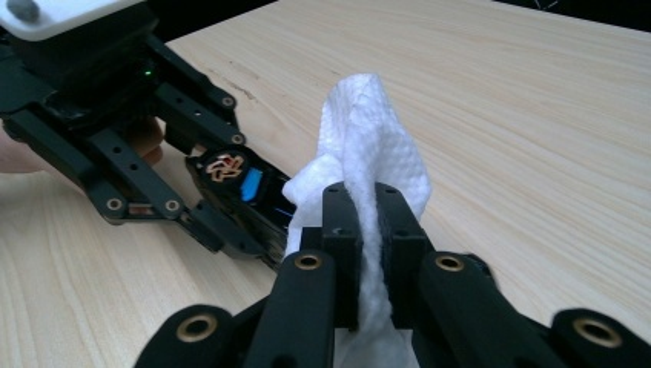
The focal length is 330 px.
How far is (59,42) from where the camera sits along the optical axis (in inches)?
4.57

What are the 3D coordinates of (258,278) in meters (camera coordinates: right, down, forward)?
(-0.036, 0.052, 0.182)

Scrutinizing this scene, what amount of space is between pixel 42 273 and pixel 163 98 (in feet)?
0.442

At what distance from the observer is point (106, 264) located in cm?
19.7

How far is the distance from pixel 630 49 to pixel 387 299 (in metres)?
0.391

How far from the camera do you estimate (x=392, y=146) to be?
0.119 metres

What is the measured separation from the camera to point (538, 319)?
0.507ft

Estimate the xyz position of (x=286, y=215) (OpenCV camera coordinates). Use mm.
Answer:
(-17, 14, 143)

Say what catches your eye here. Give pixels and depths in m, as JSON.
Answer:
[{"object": "white textured wipe", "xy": [369, 144], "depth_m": 0.104}]

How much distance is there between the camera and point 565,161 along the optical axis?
0.729 ft

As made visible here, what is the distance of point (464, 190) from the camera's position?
0.212 m

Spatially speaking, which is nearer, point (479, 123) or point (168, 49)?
point (168, 49)

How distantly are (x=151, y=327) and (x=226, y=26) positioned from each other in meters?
0.399

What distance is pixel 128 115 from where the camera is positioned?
6.30 inches

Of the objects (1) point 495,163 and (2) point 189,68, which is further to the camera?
(1) point 495,163

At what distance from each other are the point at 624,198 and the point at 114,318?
0.296 meters

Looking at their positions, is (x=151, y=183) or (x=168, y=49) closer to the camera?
(x=151, y=183)

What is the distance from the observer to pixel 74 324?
0.567ft
